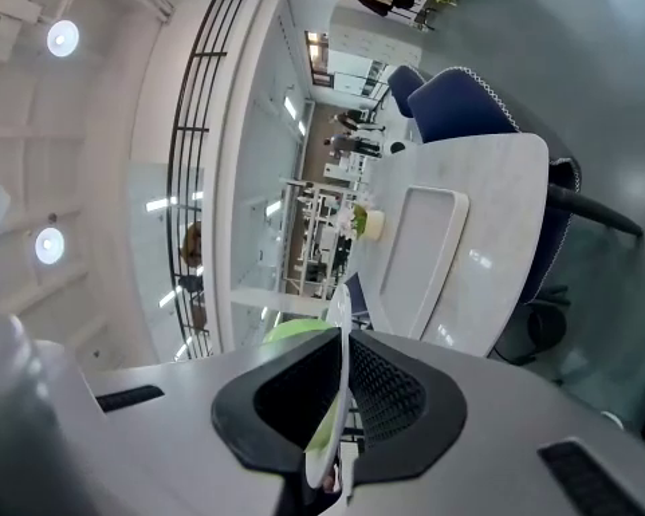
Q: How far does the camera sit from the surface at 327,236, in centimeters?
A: 310.9 centimeters
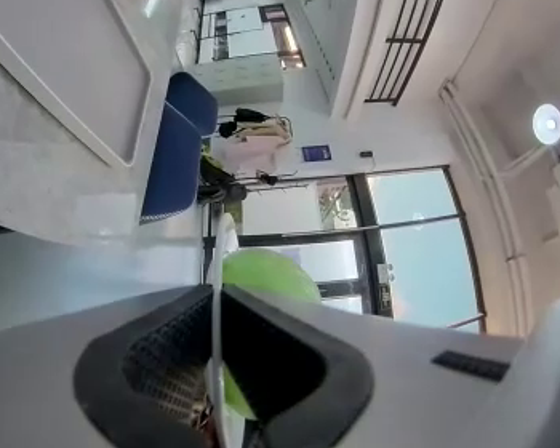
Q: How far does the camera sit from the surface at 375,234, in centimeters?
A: 389.5 centimeters
